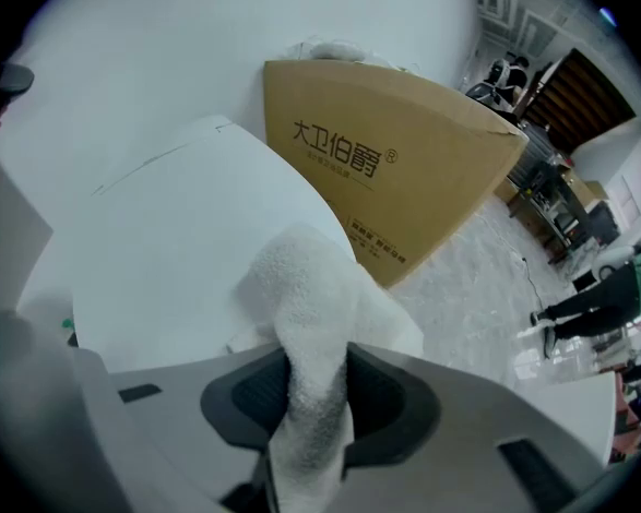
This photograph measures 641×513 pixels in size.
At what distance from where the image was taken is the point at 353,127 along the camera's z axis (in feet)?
1.18

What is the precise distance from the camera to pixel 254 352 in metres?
0.08

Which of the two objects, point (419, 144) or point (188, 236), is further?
point (419, 144)

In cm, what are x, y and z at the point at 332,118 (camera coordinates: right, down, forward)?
(3.3, -38.2, 38.1)

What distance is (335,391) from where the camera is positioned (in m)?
0.08

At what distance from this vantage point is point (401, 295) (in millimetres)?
681

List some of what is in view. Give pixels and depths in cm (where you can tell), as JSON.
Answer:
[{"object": "fluffy white cloth", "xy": [317, 310], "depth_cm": 10.3}, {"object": "lid", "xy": [176, 257]}]

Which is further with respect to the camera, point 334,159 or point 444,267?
point 444,267

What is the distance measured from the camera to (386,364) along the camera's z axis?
69mm

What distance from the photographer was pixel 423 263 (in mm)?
773

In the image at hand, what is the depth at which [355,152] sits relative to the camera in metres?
0.40

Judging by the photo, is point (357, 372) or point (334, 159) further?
point (334, 159)

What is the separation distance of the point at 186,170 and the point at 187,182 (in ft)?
0.14

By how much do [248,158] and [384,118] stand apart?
308 mm

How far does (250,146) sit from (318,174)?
0.33m

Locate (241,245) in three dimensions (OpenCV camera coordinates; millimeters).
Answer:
(-79, -12, 157)

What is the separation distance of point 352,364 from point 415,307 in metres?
0.72

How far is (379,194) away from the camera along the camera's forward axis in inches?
17.19
